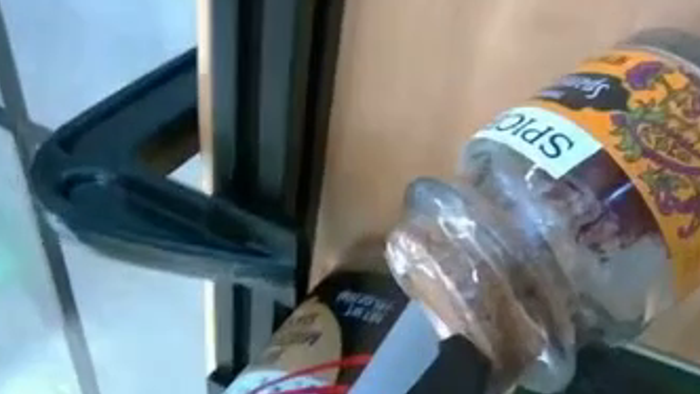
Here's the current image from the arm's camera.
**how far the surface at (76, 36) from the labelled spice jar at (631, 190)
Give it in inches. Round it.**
61 inches

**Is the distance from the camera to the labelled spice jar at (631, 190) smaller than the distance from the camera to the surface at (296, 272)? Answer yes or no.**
yes

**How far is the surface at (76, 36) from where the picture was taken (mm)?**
1497 millimeters

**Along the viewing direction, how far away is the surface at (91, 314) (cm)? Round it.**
217 centimeters

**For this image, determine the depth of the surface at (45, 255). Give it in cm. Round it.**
210 centimeters

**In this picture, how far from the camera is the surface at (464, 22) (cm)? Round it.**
14 centimeters

